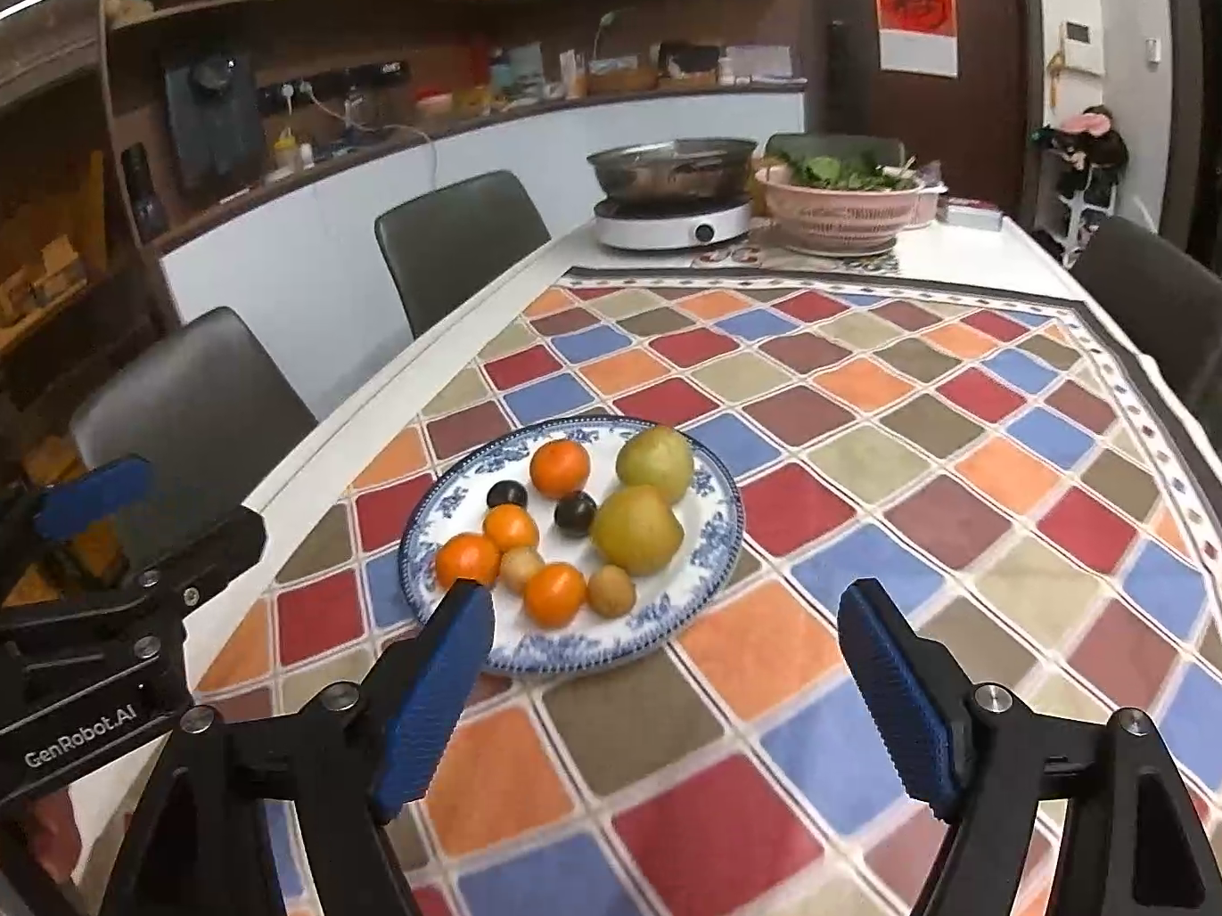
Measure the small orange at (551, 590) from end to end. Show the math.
Real size ≈ 3.0 cm
Endpoints: (534, 573), (575, 614)
Apparent size = √((575 − 534)² + (614 − 573)²) = 58 px
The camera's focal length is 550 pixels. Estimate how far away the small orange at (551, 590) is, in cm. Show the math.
Distance from the camera = focal length × real size / apparent size = 550 × 3.0 / 58 = 28.4 cm
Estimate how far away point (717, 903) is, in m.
0.158
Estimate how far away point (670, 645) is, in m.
0.267
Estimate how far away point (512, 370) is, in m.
0.527
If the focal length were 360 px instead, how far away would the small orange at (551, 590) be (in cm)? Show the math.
Distance from the camera = focal length × real size / apparent size = 360 × 3.0 / 58 = 18.6 cm
